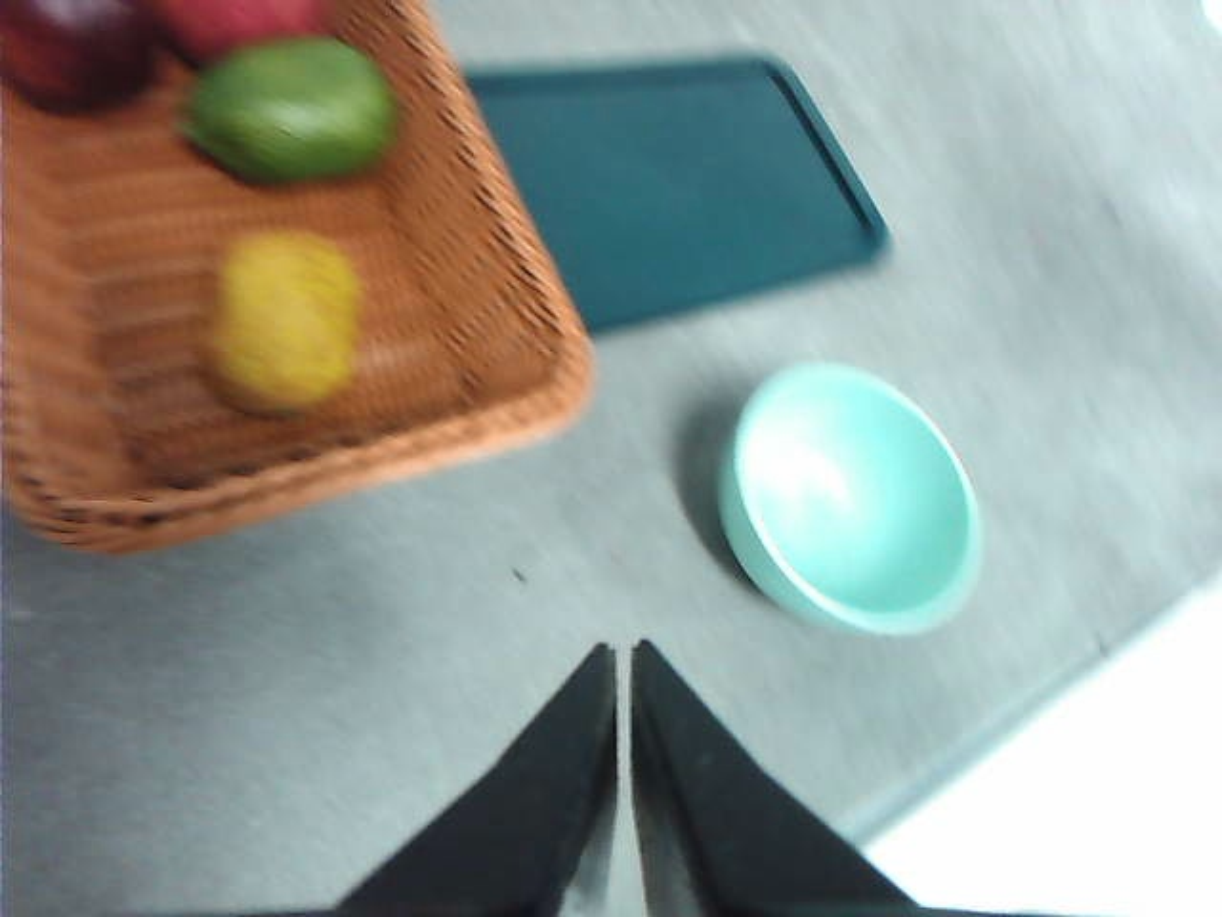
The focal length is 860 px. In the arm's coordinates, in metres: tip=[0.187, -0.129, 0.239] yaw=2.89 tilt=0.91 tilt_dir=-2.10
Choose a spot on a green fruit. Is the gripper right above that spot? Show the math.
Green fruit: pixel (293, 107)
Spot straight below the gripper: (419, 835)
Gap right in the image ≈ -0.086 m
Gap up in the image ≈ 0.250 m
Image right, in the arm's axes = (cos(yaw), sin(yaw)) = (cos(2.89), sin(2.89)) = (-0.969, 0.249)
Image up, in the arm's axes = (-sin(yaw), cos(yaw)) = (-0.249, -0.969)
Move = gap right × image right + gap up × image up = -0.086 × (-0.969, 0.249) + 0.250 × (-0.249, -0.969) = (0.021, -0.264) m
Target = tip + move = (0.187, -0.129) + (0.021, -0.264) = (0.208, -0.393) m
Distance to move = √(0.021² + (-0.264)²) = 0.265 m
Lined up (within 0.02 m)? 0.265 ≥ 0.02, so no
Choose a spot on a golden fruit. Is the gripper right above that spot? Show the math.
Golden fruit: pixel (283, 318)
Spot straight below the gripper: (419, 835)
Gap right in the image ≈ -0.074 m
Gap up in the image ≈ 0.158 m
Image right, in the arm's axes = (cos(yaw), sin(yaw)) = (cos(2.89), sin(2.89)) = (-0.969, 0.249)
Image up, in the arm's axes = (-sin(yaw), cos(yaw)) = (-0.249, -0.969)
Move = gap right × image right + gap up × image up = -0.074 × (-0.969, 0.249) + 0.158 × (-0.249, -0.969) = (0.032, -0.172) m
Target = tip + move = (0.187, -0.129) + (0.032, -0.172) = (0.219, -0.301) m
Distance to move = √(0.032² + (-0.172)²) = 0.175 m
Lined up (within 0.02 m)? 0.175 ≥ 0.02, so no
